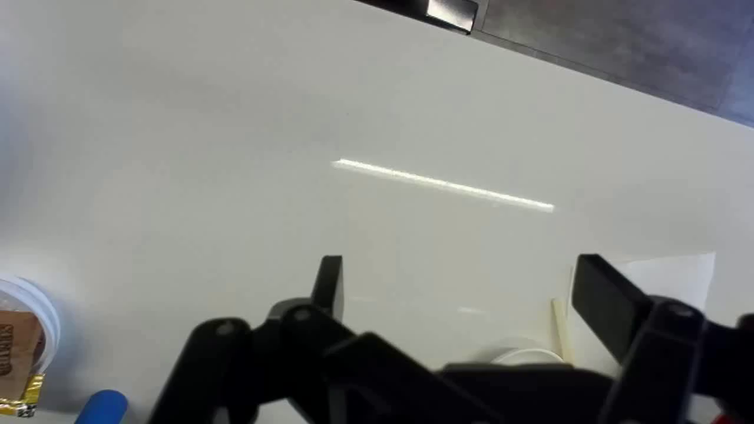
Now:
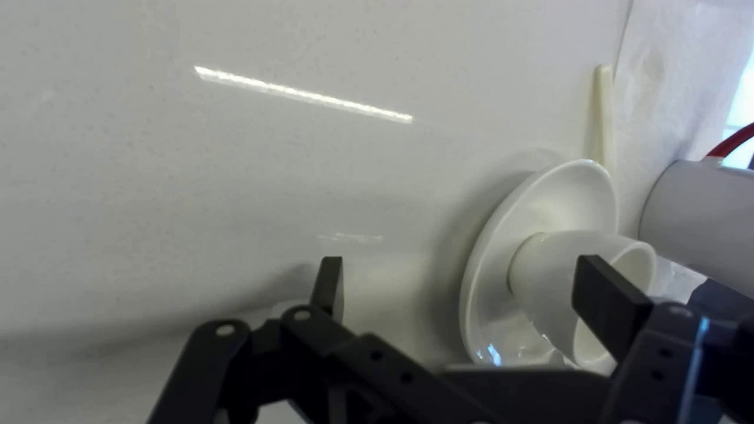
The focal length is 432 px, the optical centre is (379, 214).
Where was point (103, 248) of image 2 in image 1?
hidden
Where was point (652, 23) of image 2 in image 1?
hidden
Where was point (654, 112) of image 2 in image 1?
hidden
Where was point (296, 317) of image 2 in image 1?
on the gripper
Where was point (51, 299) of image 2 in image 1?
hidden
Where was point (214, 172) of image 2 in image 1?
hidden
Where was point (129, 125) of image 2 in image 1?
hidden
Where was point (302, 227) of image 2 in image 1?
hidden
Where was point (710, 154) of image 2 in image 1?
hidden
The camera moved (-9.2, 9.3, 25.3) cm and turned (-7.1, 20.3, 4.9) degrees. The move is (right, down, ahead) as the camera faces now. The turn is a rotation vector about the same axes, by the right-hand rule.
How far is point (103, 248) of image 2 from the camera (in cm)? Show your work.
Match in image 1: hidden, so can't triangulate
Depth ≈ 12.0 cm
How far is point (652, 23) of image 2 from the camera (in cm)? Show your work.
Match in image 1: hidden, so can't triangulate
Depth ≈ 23.1 cm
